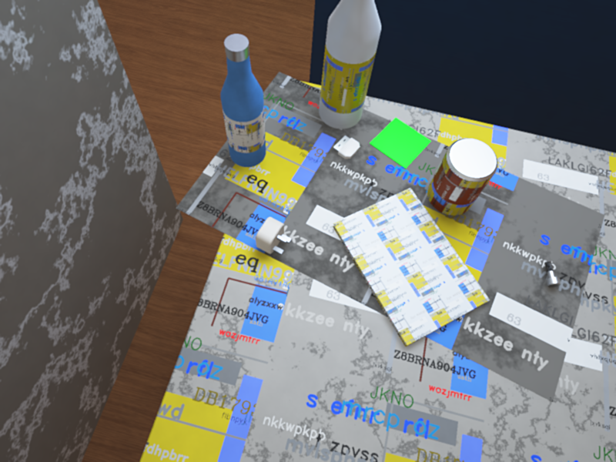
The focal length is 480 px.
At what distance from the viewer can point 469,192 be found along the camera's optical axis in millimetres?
702

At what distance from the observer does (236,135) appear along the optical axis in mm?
720

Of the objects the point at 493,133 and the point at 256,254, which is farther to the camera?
the point at 493,133

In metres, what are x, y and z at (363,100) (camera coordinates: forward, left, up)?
(0.800, -0.092, 0.215)

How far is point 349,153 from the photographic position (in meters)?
0.803

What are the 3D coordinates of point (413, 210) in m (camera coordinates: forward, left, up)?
(0.761, -0.165, 0.032)

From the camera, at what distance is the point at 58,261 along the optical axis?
36.69 inches

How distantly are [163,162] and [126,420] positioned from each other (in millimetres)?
840

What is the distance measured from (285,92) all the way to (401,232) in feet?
1.098

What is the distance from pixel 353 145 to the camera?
810mm

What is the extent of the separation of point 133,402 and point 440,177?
107.0cm

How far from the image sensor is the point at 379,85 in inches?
49.85

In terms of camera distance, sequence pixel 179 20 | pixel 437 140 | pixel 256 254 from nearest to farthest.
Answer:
pixel 256 254 → pixel 437 140 → pixel 179 20

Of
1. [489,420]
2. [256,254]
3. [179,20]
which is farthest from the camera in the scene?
[179,20]

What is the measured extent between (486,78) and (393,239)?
642mm

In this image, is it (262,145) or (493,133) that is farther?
(493,133)

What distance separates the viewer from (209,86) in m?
1.847

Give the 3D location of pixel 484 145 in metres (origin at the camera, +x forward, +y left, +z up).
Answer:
(0.699, -0.255, 0.123)

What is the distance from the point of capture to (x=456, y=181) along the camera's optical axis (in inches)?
27.13

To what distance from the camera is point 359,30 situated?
0.658 metres

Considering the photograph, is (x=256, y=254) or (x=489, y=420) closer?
(x=489, y=420)

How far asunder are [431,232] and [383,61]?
0.616 metres

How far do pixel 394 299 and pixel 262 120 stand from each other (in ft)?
1.066
